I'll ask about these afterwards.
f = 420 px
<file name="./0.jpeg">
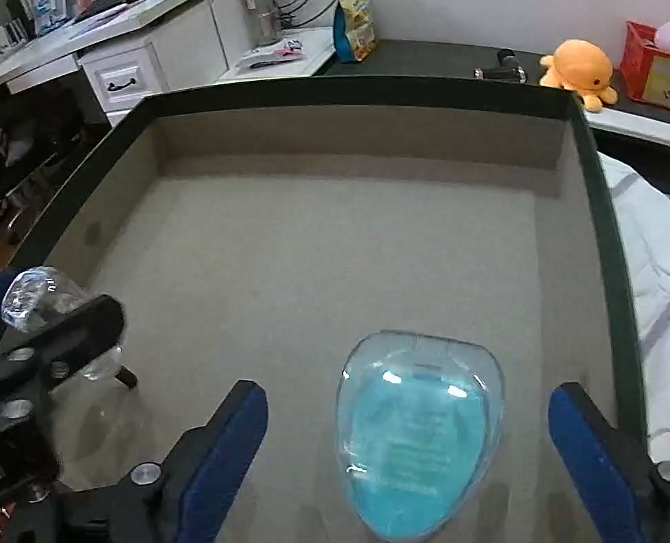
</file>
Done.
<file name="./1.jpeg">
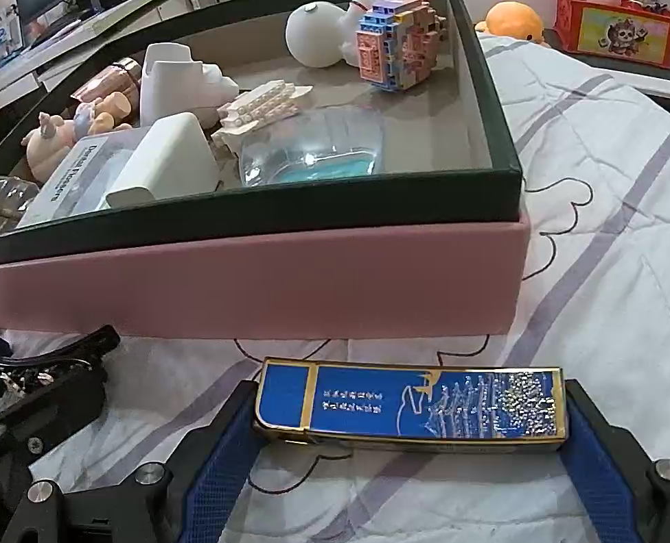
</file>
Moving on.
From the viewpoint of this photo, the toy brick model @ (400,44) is 18.9 cm away.
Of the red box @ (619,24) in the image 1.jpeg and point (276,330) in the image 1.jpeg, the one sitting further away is the red box @ (619,24) in the image 1.jpeg.
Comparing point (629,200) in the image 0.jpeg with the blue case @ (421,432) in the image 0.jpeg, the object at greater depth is point (629,200) in the image 0.jpeg.
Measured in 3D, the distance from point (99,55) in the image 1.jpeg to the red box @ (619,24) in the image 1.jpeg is 110.7 cm.
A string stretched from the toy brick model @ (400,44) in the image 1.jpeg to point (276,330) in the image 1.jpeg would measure 15.3 cm.
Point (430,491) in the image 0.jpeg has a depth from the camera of 12.7 cm.
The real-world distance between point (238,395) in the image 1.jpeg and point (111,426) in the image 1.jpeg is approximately 6.2 cm.
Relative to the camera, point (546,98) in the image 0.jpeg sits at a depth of 19.1 cm.
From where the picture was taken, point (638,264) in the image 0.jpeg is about 17.0 cm away.
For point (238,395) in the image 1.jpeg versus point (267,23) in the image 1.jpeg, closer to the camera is point (238,395) in the image 1.jpeg.
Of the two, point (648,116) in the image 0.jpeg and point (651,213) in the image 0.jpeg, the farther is point (648,116) in the image 0.jpeg.
